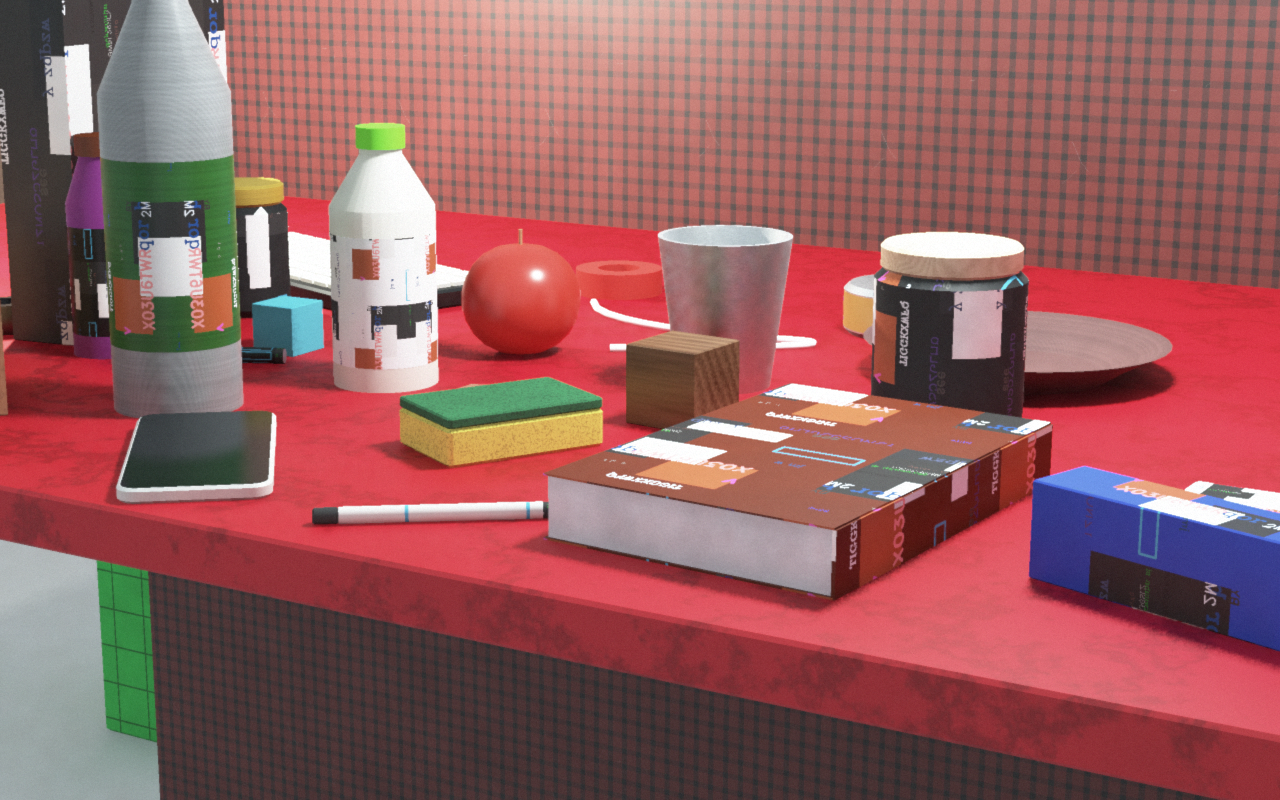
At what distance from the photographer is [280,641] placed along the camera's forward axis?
226.9 centimetres

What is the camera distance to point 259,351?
137.6cm

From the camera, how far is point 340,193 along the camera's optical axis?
1291 millimetres

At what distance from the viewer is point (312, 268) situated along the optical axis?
1.63 m

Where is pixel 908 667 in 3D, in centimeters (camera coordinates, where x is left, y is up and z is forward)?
(-10.7, -10.7, 84.6)

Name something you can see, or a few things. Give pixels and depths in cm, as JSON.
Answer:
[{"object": "jar", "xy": [951, 322], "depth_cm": 117.3}, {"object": "bottle", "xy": [383, 270], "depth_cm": 128.3}]

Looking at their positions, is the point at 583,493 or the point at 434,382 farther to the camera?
the point at 434,382

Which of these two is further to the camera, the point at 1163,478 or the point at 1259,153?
the point at 1259,153

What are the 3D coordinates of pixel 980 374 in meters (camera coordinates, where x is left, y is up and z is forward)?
(-0.190, 0.014, 1.181)

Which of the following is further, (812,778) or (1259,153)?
(812,778)

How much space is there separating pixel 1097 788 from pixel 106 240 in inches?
39.83

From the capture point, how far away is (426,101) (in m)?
2.03

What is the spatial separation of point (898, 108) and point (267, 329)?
63.4 cm

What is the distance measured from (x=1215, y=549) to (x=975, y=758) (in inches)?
40.61

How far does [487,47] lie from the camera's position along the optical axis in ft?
6.51

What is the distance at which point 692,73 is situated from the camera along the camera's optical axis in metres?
1.88

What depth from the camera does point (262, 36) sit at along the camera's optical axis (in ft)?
6.95

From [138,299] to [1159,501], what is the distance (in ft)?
1.99
